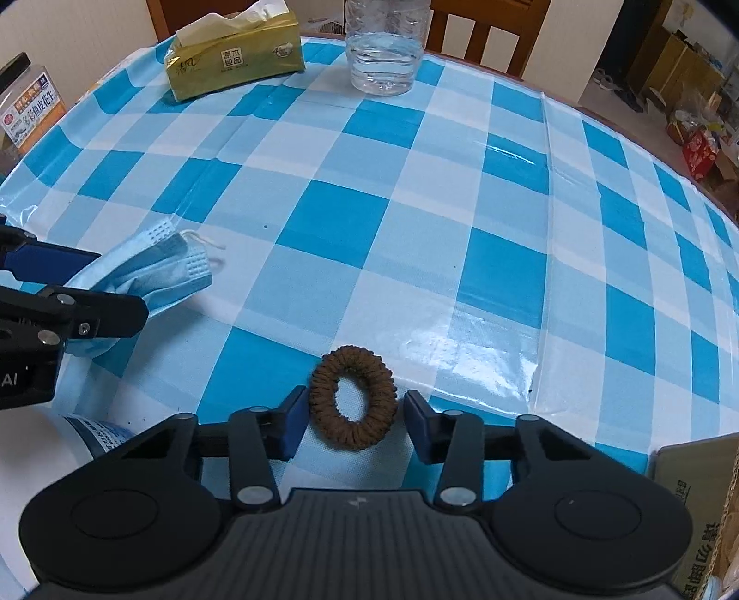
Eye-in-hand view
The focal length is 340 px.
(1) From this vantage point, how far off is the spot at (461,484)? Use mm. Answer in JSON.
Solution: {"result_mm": 61}
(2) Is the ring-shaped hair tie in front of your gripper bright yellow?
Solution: No, it's brown.
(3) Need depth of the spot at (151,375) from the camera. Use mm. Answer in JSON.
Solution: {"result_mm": 171}
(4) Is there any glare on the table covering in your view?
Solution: Yes, light reflects off the shiny table covering in a bright patch.
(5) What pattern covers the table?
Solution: Blue and white checks.
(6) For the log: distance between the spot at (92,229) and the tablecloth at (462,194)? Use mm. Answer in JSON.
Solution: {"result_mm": 287}
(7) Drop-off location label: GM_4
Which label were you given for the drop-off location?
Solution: The drop-off location label is GM_4.
